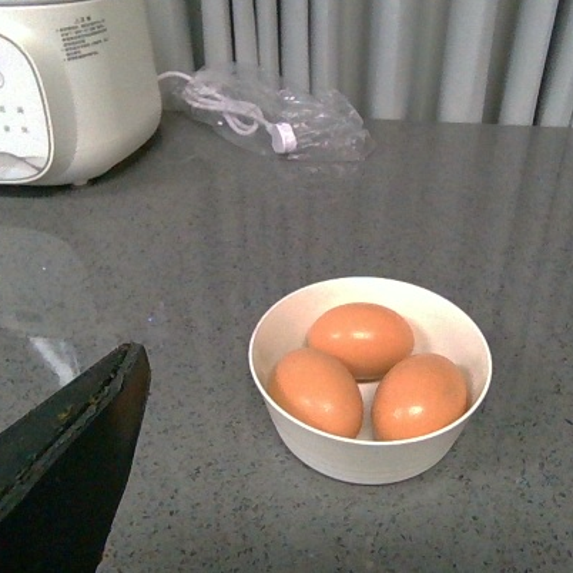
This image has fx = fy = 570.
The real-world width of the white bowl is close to 11.4 centimeters.
